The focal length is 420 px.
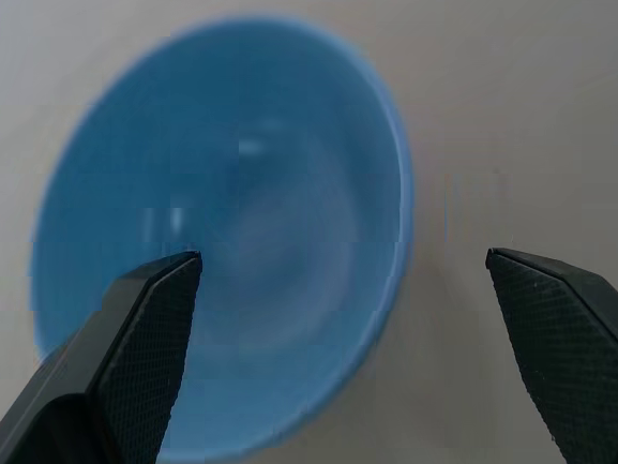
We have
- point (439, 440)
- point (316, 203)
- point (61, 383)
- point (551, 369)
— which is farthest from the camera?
point (316, 203)

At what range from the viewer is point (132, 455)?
65 mm

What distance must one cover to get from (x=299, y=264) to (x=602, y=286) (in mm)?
106

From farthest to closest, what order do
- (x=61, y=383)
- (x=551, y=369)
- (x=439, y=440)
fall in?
(x=439, y=440)
(x=551, y=369)
(x=61, y=383)

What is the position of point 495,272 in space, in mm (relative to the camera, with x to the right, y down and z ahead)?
(44, 10, 101)

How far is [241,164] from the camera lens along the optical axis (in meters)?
0.18

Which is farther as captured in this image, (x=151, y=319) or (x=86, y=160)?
(x=86, y=160)

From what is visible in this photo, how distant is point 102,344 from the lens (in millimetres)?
63

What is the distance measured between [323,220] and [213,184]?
5.5 centimetres

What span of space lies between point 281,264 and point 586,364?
115 mm

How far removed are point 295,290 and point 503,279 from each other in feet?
0.27

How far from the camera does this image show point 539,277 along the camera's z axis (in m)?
0.08

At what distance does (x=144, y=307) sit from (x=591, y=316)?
0.239 feet

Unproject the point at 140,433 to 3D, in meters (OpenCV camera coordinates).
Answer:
(-0.027, 0.032, 0.068)

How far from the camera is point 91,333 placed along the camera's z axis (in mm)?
64

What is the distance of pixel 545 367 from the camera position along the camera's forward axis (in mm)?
79

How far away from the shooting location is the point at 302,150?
0.17m

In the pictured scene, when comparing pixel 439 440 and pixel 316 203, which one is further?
pixel 316 203

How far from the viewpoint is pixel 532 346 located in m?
0.08

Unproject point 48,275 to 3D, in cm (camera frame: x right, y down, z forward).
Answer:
(-10.0, 1.7, 16.1)

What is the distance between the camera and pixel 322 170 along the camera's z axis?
0.17m

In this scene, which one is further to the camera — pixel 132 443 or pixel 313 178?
pixel 313 178

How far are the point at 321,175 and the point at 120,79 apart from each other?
0.291ft
